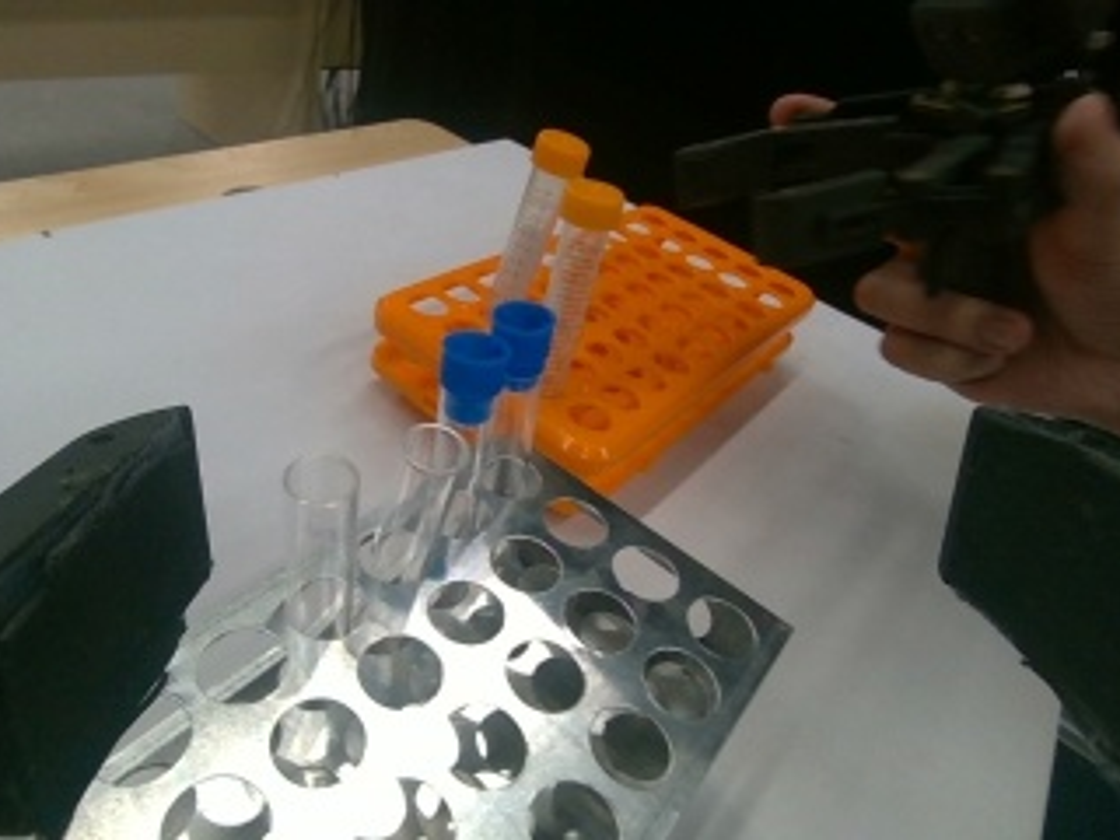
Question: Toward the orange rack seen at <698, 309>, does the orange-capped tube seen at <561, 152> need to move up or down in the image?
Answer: down

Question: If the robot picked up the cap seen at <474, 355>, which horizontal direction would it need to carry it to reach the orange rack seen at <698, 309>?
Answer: right

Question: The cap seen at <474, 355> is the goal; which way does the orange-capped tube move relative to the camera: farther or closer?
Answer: closer

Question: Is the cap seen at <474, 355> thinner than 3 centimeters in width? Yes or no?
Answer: yes

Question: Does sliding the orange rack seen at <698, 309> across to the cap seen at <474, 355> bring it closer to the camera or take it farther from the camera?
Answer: closer

